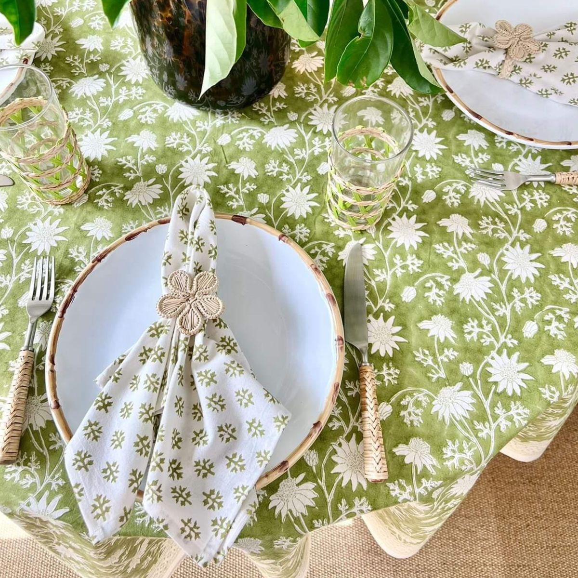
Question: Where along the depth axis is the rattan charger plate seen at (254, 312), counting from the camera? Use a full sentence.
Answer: The distance from the camera to the rattan charger plate seen at (254, 312) is 0.708 m.

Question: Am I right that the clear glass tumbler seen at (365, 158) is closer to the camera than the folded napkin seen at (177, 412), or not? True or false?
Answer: False

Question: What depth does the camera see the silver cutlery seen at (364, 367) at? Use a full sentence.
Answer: From the lens, the silver cutlery seen at (364, 367) is about 0.690 m away.

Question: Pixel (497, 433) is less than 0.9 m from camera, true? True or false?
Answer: True

